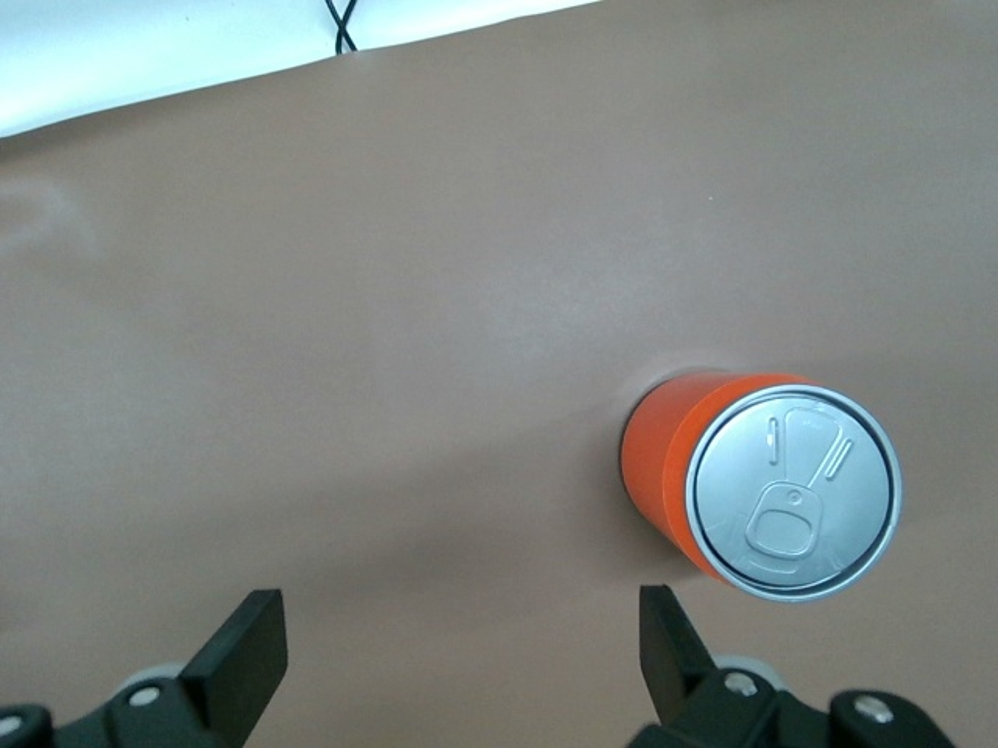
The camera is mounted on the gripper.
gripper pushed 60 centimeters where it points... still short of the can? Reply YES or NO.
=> NO
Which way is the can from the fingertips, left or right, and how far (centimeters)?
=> right 21.4 centimeters
